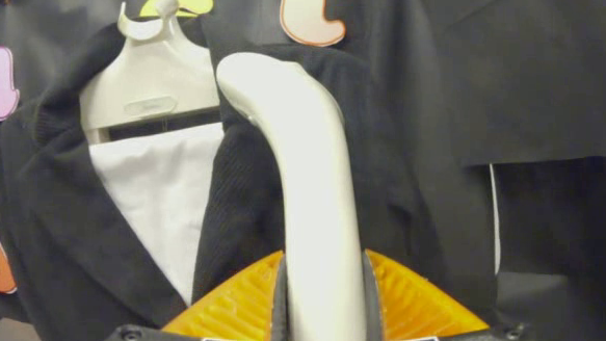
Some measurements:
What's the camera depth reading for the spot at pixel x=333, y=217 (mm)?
125 mm
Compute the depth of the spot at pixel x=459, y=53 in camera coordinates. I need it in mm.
678 mm
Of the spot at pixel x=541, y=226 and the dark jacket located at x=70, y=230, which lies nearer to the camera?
the dark jacket located at x=70, y=230
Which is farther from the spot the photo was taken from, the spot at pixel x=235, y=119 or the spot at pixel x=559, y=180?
the spot at pixel x=559, y=180
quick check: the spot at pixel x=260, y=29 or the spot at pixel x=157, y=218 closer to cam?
the spot at pixel x=157, y=218
